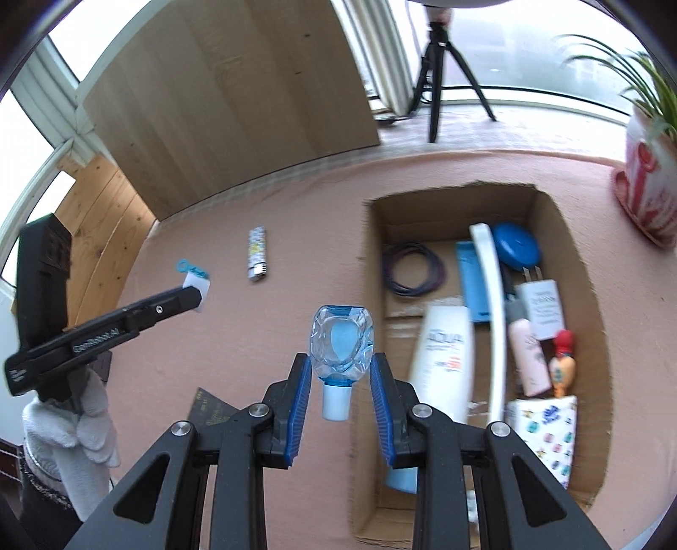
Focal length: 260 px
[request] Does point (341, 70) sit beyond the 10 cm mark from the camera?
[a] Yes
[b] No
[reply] [a] Yes
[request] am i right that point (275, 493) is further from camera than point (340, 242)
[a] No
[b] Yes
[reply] [a] No
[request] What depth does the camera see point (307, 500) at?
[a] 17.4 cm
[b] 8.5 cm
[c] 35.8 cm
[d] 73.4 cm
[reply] [a] 17.4 cm
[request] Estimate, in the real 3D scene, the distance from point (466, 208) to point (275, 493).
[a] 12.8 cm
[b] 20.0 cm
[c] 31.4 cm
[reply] [c] 31.4 cm
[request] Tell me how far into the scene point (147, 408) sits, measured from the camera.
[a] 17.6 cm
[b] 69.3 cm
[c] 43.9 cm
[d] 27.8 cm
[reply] [d] 27.8 cm
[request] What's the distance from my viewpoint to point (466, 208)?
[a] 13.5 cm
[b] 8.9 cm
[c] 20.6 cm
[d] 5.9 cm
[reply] [c] 20.6 cm
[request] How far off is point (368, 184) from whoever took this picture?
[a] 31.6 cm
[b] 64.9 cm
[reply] [a] 31.6 cm
